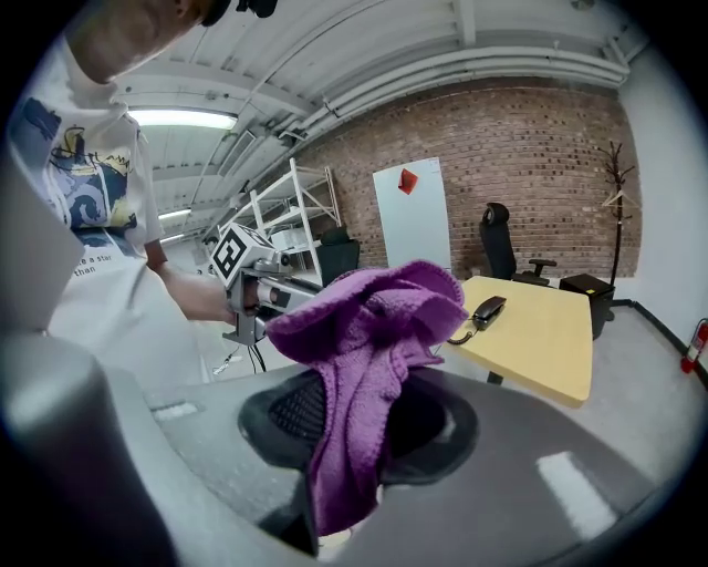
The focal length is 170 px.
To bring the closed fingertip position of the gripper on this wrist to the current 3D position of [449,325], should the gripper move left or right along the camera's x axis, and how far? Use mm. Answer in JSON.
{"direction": "right", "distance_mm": 63}

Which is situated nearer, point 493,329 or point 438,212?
point 493,329

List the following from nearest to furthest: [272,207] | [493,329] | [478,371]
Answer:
1. [493,329]
2. [478,371]
3. [272,207]

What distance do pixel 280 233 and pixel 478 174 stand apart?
2.269 meters

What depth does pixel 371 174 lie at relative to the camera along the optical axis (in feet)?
5.754

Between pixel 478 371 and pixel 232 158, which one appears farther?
pixel 232 158

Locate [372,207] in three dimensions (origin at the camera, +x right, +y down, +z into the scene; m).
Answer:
(0.158, -0.847, 1.901)

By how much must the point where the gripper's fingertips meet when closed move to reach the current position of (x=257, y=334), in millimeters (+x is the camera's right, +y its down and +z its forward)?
(-129, 22, 92)

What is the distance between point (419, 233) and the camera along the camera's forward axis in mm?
1197

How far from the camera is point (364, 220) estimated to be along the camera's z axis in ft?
6.596

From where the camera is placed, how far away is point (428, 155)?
4.576 ft

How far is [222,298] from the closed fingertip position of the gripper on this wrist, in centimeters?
21.6

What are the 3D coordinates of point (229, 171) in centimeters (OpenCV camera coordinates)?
(-201.2, -167.8, 195.7)

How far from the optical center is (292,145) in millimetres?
1954

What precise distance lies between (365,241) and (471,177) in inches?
54.46

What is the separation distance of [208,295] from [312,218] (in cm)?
239.3

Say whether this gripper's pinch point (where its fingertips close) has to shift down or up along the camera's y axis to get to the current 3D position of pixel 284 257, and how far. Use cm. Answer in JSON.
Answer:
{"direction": "up", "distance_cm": 8.5}

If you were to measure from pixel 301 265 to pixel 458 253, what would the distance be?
2315 millimetres

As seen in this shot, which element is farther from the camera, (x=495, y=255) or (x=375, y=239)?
(x=375, y=239)

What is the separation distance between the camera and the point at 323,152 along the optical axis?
191.1cm

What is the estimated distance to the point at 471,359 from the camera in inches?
14.99

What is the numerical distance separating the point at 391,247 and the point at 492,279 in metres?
0.785

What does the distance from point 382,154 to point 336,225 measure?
1.008m

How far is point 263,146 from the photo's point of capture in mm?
1735

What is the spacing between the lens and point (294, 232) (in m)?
2.063

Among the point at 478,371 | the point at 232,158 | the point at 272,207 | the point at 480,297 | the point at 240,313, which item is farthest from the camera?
the point at 272,207

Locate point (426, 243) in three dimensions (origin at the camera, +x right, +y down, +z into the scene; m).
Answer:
(0.508, -0.270, 1.200)
